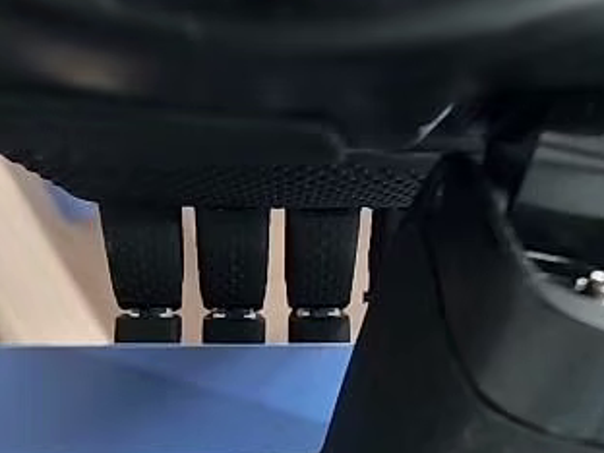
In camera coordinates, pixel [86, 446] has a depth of 9.9cm.
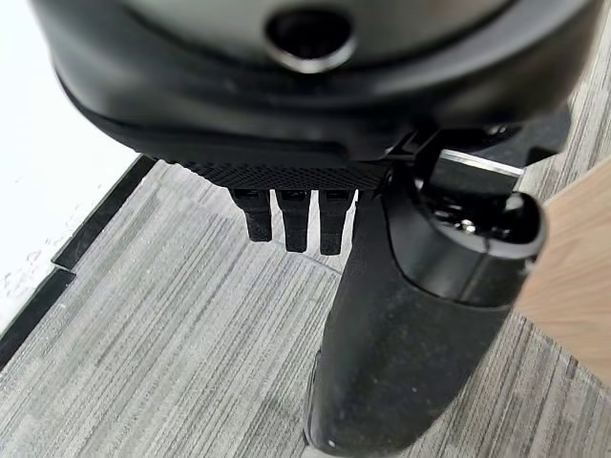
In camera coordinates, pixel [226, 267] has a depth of 60.4cm.
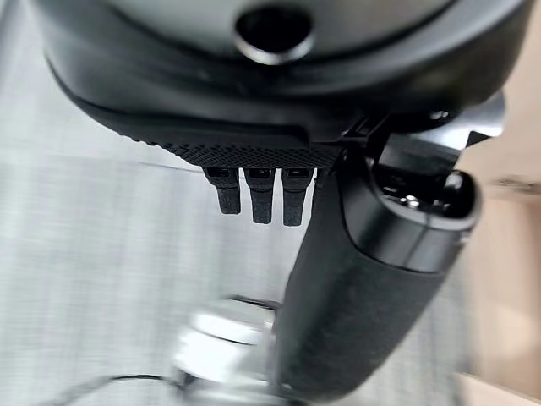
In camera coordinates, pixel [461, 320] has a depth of 57.8cm.
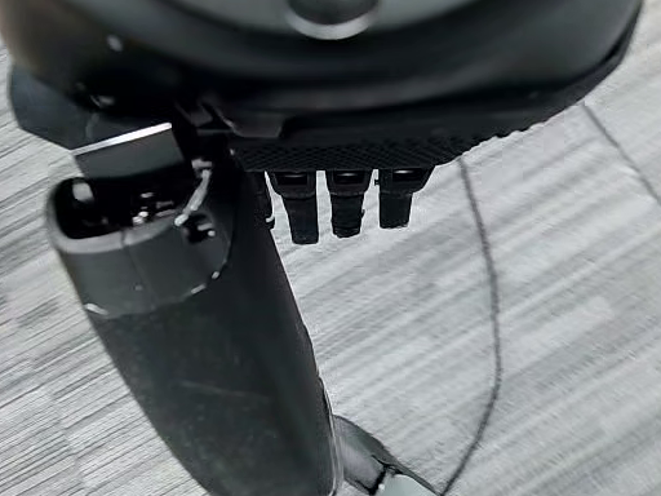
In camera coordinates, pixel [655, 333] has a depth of 58.8cm.
